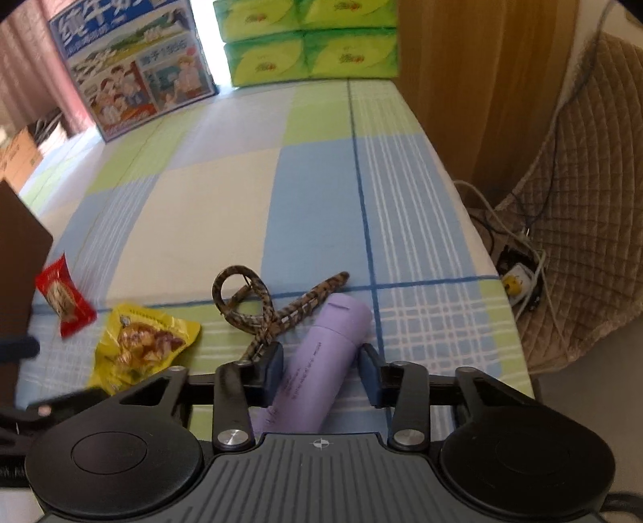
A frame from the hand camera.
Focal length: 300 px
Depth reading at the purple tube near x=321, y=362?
12.6 centimetres

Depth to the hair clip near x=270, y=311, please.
16.8 centimetres

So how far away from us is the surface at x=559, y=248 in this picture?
49.7 centimetres

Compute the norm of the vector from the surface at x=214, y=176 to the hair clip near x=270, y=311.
17.8 centimetres

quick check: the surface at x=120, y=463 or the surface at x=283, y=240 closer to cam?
the surface at x=120, y=463

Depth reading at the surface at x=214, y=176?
27.5 centimetres

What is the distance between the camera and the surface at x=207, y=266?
21.7 centimetres

